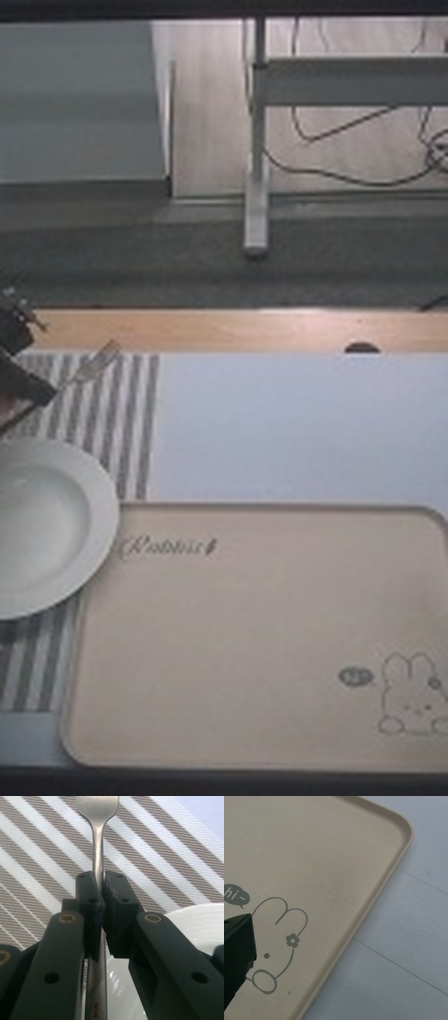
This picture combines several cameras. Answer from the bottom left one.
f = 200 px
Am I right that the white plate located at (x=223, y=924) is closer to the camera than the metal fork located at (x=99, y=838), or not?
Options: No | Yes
No
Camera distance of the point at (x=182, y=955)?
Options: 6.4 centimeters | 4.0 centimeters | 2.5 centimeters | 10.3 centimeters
6.4 centimeters
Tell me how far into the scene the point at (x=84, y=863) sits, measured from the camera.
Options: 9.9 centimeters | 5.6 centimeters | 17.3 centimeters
17.3 centimeters
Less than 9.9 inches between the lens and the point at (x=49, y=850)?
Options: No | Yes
Yes
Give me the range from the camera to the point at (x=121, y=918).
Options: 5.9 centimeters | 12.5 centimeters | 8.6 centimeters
8.6 centimeters
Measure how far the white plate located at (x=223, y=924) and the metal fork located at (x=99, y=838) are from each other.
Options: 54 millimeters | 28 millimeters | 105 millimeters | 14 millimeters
105 millimeters
